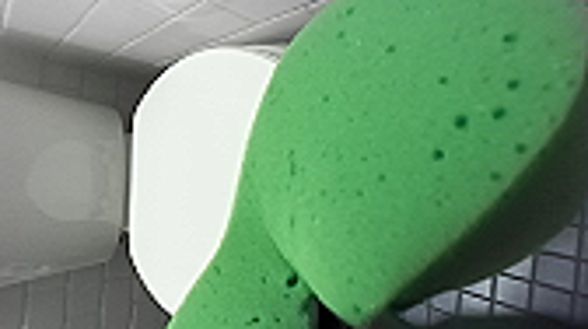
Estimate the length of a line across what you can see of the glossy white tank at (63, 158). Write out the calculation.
Actual size ≈ 32.1 cm
Endpoints: (63, 99), (63, 267)
Size in the image = 267 − 99 = 168 px
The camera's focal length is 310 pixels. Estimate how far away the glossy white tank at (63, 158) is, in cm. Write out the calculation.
Depth = focal length × actual size / size in the image = 310 × 32.1 / 168 = 59.2 cm
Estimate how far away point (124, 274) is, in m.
0.832
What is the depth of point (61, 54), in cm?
65.9
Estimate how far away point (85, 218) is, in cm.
57.6
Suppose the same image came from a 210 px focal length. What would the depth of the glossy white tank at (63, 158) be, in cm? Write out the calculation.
Depth = focal length × actual size / size in the image = 210 × 32.1 / 168 = 40.1 cm
